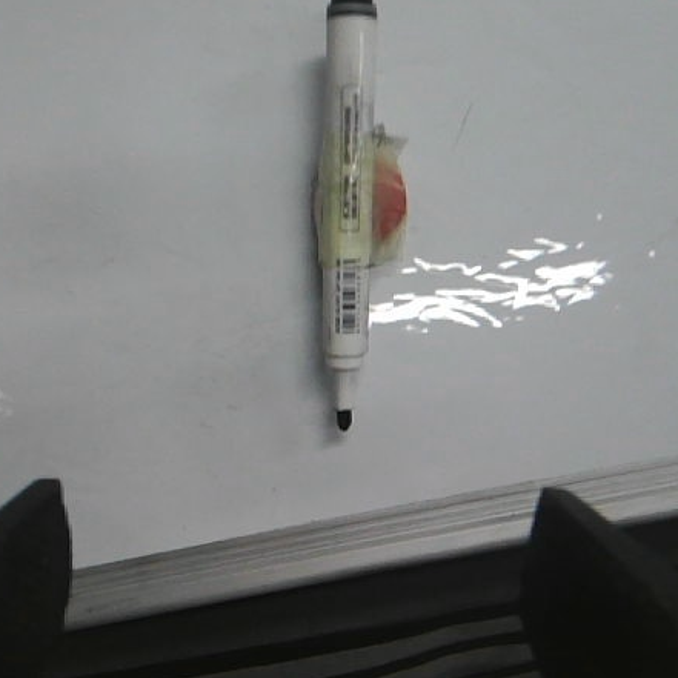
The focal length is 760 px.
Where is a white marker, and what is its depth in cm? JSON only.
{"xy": [345, 214], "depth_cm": 23.2}
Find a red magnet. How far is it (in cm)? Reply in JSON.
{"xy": [389, 206], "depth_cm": 24.2}
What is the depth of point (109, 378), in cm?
26.0
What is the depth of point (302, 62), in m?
0.254
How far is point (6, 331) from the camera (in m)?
0.259
